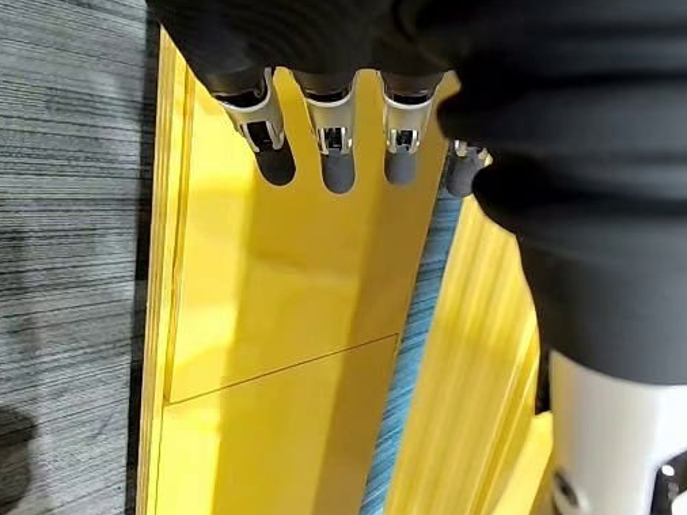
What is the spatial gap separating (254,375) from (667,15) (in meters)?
0.702

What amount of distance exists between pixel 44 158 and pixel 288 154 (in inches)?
20.41

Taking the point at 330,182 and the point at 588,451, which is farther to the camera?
the point at 330,182

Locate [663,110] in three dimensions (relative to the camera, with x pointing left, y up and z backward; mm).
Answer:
(-33, 15, -44)

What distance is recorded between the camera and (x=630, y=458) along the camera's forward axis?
6.3 cm

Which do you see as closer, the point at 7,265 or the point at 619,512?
the point at 619,512

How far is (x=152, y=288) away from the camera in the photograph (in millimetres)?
559

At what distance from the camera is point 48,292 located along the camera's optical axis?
1.916 feet

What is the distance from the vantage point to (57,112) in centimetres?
54.4

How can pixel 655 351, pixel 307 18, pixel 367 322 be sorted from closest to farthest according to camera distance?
pixel 655 351, pixel 307 18, pixel 367 322

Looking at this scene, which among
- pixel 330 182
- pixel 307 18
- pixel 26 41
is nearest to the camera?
pixel 307 18

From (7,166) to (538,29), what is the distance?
0.640 m

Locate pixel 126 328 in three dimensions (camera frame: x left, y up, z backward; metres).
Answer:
(0.332, -0.109, -0.666)

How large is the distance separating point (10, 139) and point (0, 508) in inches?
19.96

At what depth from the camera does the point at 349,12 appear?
0.072 m

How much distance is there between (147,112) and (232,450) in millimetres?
537

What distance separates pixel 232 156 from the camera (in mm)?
560

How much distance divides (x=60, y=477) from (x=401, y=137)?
0.767 metres

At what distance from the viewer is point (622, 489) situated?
0.066 metres

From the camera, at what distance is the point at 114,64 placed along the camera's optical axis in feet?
1.875

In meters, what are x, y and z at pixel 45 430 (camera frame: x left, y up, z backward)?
(0.427, -0.248, -0.621)

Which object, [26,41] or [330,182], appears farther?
[26,41]

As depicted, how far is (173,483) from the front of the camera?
63.8 cm
